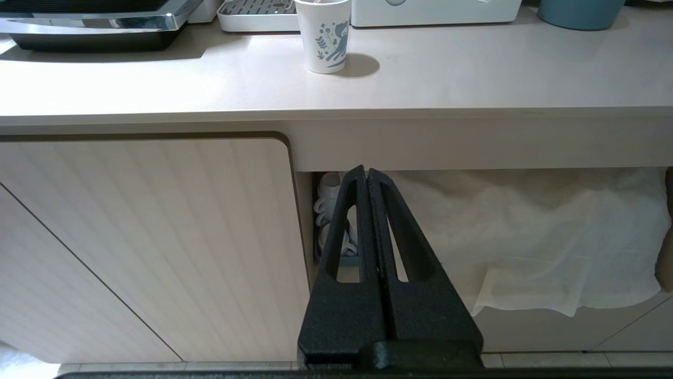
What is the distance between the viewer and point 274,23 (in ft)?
1.782

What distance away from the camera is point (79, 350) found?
94.1cm

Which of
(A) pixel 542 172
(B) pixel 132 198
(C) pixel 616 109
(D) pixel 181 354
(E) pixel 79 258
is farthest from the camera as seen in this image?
(D) pixel 181 354

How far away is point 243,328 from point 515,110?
0.753 metres

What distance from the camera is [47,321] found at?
31.64 inches

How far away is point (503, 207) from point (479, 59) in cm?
33.5

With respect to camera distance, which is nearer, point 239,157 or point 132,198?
point 239,157

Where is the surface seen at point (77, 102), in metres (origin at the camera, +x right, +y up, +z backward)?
(-0.324, 0.111, -0.422)

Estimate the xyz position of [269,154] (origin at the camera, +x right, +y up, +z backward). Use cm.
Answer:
(-8.7, 4.9, -43.9)

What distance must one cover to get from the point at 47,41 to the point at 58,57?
22mm

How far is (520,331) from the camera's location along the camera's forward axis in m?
0.911

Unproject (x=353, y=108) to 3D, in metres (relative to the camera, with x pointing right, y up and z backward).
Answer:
(0.018, 0.099, -0.403)

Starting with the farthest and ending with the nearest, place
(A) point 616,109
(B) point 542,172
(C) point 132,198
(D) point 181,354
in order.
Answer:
(D) point 181,354 → (B) point 542,172 → (C) point 132,198 → (A) point 616,109

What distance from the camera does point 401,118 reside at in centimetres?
41.3

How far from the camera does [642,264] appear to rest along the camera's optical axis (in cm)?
75.6

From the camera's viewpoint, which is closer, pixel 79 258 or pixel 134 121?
pixel 134 121

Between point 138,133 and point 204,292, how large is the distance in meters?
0.391

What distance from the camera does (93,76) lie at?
0.466m

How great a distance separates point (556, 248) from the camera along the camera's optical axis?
0.727m

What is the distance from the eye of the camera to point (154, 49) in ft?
1.683

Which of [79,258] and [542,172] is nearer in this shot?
[79,258]

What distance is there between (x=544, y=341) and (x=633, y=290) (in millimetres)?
306

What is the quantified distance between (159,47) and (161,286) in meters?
0.449
